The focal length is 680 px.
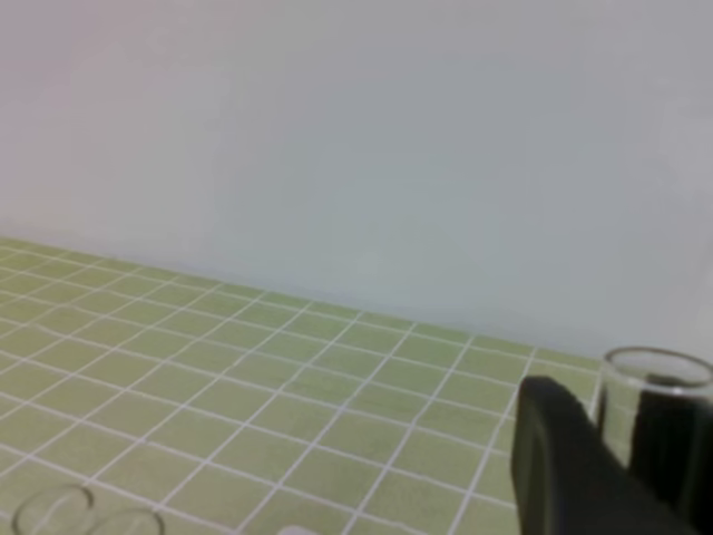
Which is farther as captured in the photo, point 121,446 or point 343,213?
point 343,213

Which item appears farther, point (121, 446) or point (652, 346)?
point (652, 346)

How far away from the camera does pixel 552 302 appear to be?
1.675ft

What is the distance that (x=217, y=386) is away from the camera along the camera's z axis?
18.14 inches

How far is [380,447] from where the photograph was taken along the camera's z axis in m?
0.401

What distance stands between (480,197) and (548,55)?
107mm

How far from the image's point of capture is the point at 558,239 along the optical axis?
0.492 m

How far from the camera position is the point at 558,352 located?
0.515 m

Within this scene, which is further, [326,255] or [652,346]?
[326,255]

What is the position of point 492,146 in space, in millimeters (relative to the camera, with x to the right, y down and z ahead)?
(106, -99, 486)

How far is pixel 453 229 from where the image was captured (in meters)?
0.522

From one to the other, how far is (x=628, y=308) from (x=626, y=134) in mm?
124

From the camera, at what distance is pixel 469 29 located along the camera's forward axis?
46.2 cm

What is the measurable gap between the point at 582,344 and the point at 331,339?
0.620 ft

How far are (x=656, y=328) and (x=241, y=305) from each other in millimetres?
324

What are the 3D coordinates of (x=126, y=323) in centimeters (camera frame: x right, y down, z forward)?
(-17.5, 3.1, 54.6)

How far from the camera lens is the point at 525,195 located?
0.490 m

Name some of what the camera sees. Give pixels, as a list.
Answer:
- test tube [655,407]
